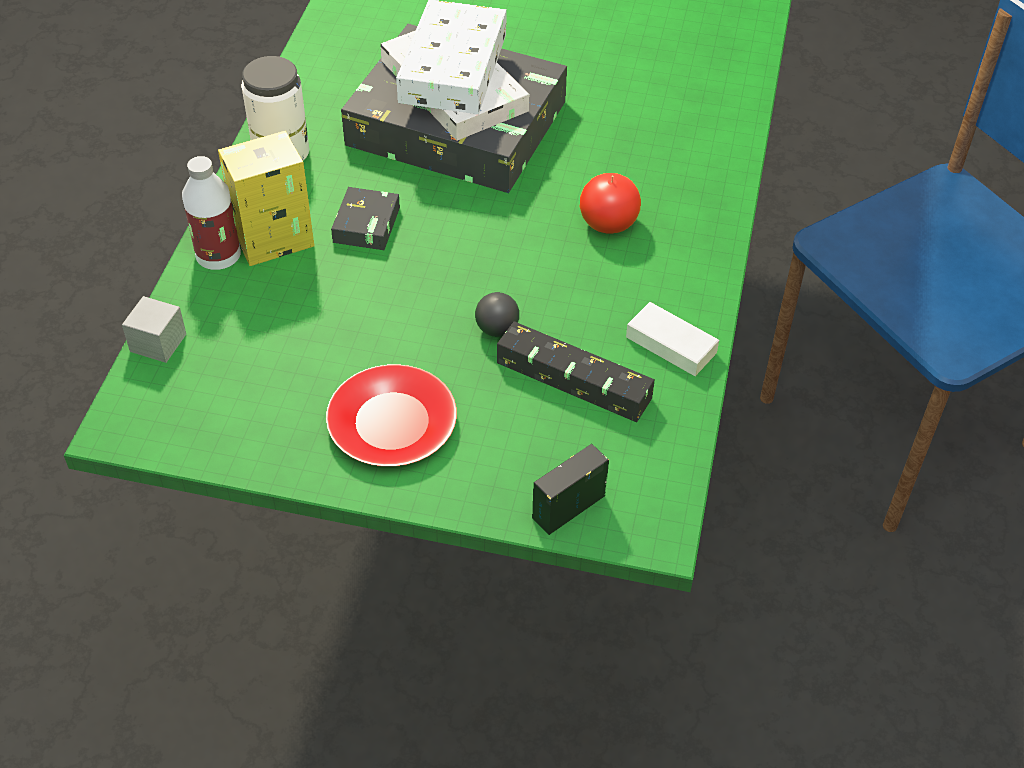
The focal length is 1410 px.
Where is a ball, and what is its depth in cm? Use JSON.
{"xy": [496, 313], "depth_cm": 176.0}
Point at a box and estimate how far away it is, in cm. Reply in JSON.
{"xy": [575, 371], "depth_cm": 171.6}
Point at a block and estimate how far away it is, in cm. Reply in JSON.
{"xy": [672, 338], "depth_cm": 176.7}
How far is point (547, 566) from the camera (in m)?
2.69
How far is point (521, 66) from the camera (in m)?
2.05
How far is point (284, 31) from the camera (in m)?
3.75
